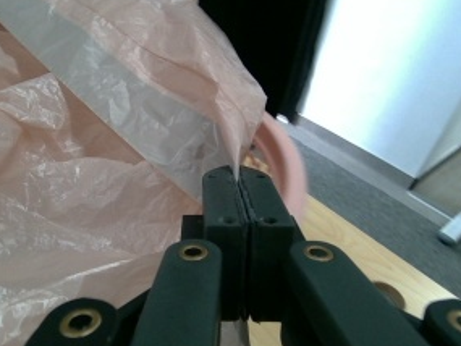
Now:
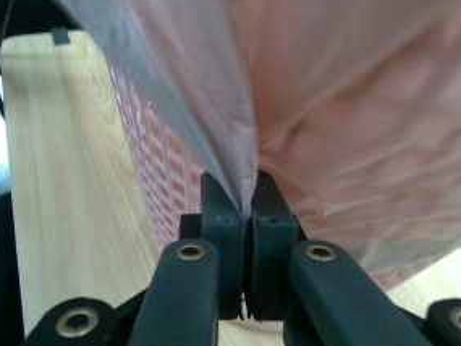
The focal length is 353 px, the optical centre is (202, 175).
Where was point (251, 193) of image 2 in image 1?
on the gripper
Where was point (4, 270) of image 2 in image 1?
out of view
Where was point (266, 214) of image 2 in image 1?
on the gripper
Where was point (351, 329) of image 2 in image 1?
on the gripper
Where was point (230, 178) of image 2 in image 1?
moved
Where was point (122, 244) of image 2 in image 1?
out of view
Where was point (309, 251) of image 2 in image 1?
on the gripper
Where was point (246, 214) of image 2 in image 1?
on the gripper
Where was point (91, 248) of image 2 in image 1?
out of view
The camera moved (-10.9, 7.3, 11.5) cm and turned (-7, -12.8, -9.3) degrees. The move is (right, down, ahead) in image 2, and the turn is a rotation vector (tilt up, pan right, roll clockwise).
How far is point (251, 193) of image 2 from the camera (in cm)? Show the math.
In image 1: it moves with the camera, so can't triangulate
Depth ≈ 9.1 cm
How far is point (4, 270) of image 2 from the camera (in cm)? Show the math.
In image 1: out of view, so can't triangulate
Depth ≈ 32.0 cm
